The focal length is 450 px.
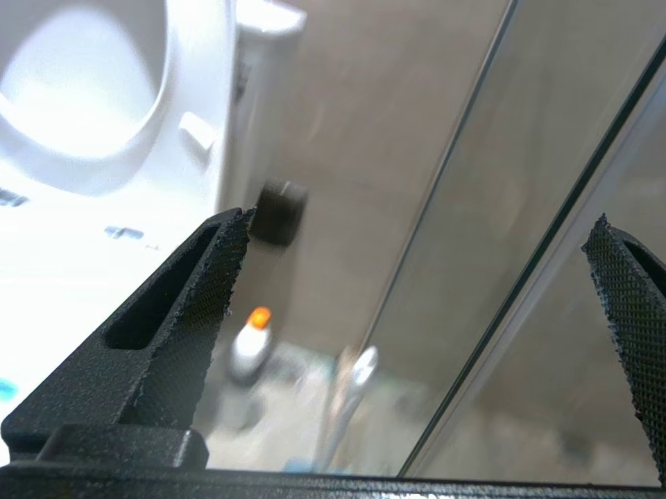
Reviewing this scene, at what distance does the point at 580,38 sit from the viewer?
656mm

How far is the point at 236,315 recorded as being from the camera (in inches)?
41.19

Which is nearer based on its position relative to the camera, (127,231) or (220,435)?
(127,231)

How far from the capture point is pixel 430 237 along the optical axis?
856mm

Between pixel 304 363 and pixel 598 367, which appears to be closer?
pixel 598 367

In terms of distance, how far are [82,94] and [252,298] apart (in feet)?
1.85

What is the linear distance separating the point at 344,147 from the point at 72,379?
79.0cm

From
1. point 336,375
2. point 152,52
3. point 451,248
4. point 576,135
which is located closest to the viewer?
point 152,52

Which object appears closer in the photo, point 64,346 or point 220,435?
point 64,346

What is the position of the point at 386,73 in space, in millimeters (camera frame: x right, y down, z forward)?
(90, -300, 759)

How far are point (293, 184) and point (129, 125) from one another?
0.36m

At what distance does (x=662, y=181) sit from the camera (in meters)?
0.72

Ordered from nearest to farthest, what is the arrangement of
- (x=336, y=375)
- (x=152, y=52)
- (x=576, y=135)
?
(x=152, y=52), (x=576, y=135), (x=336, y=375)

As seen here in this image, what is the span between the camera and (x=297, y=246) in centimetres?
94.6

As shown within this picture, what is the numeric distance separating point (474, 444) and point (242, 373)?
1.829ft

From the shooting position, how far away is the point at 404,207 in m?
0.87

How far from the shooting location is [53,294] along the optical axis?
0.60 metres

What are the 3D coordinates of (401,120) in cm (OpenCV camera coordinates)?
(12.1, -23.0, 79.0)

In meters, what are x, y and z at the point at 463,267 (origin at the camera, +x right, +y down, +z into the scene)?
(0.258, 0.036, 0.872)

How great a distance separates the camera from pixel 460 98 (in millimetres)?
754

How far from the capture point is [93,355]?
2.96 inches

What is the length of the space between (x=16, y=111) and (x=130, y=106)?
5.40 inches

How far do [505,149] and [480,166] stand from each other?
51mm
